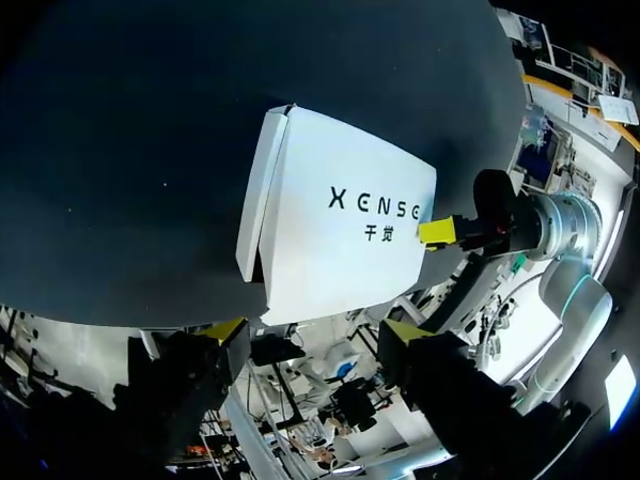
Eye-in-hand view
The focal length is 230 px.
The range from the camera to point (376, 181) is 17.8 cm.
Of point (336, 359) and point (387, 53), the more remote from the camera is point (336, 359).
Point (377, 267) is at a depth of 20.6 cm.
